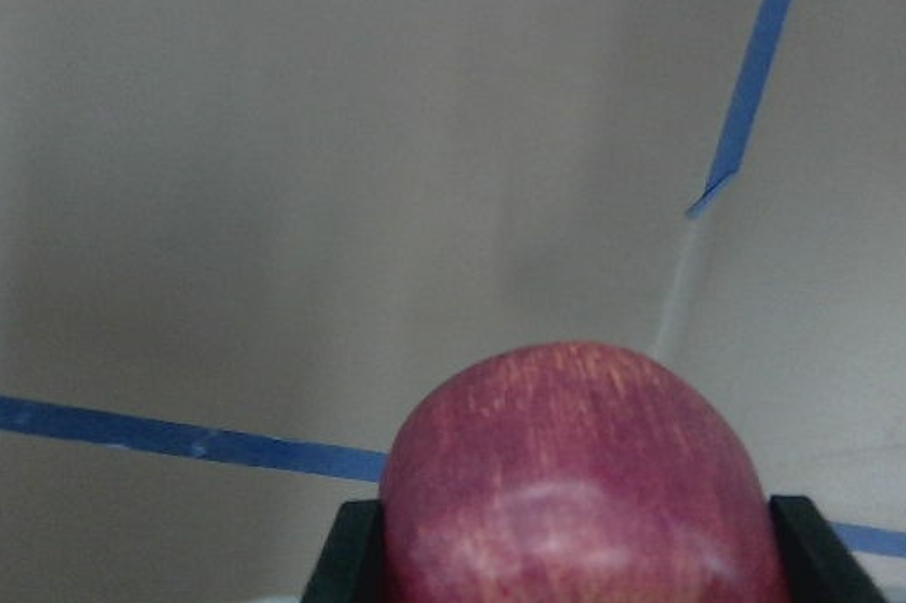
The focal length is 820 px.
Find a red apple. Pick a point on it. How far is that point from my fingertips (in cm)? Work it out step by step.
Where the fingertips would meet: at (572, 532), depth ~ 16.0 cm
Red apple: at (577, 508), depth ~ 12.2 cm
Ahead = object depth - fingertip depth = 12.2 - 16.0 = -3.8 cm
Right of the fingertips ~ -0.2 cm
Down from the fingertips ~ -1.7 cm
Total distance = sqrt(ahead**2 + right**2 + down**2) = sqrt((-3.8)**2 + (-0.2)**2 + (-1.7)**2) = 4.2 cm
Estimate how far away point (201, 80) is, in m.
0.234
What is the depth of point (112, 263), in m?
0.235
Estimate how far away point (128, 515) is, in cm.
24.6
